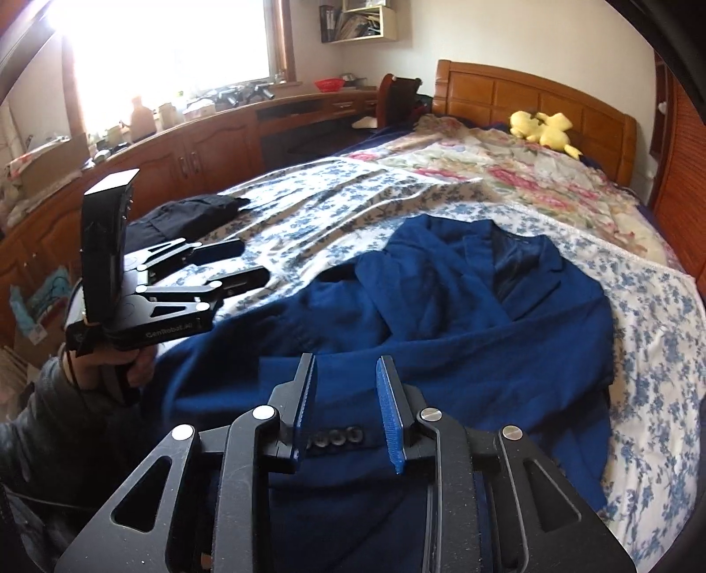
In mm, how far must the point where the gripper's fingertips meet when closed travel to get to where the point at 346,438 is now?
112

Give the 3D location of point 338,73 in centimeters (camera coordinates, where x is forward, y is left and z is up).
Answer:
(168.8, 5.5, 178.5)

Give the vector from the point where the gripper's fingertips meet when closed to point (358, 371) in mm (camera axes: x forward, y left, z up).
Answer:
(129, -12, -40)

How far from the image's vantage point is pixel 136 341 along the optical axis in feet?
0.43

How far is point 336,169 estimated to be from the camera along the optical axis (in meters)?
0.78

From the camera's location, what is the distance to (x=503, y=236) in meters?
0.47

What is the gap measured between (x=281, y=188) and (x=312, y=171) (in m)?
0.15

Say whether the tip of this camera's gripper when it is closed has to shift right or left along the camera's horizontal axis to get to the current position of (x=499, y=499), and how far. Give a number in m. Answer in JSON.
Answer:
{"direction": "right", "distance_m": 0.041}

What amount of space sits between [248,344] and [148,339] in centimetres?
14.0

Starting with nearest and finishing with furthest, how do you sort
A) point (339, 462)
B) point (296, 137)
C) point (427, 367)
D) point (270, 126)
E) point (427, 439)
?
point (427, 439) < point (339, 462) < point (427, 367) < point (270, 126) < point (296, 137)

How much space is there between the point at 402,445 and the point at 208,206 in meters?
0.59

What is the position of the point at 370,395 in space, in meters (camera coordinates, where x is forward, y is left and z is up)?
(0.238, -0.023, -0.095)

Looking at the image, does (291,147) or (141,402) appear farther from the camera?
(291,147)

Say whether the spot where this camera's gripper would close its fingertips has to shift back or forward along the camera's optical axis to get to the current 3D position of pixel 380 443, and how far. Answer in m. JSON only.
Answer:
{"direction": "forward", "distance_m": 0.070}

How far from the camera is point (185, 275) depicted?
40.5cm

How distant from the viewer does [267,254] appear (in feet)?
1.50

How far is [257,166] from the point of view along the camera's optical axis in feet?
3.86

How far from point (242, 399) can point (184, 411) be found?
0.07m

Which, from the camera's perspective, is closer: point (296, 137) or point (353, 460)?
point (353, 460)

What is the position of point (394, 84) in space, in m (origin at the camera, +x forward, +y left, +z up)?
(1.010, -0.235, 1.001)

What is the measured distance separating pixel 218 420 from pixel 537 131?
5.803 ft

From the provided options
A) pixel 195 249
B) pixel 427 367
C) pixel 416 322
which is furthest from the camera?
pixel 416 322

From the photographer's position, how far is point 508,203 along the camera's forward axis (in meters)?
0.60

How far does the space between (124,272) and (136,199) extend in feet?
3.08

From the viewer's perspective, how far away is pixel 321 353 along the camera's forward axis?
280 millimetres

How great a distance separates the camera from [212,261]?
237mm

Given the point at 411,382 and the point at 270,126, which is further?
the point at 270,126
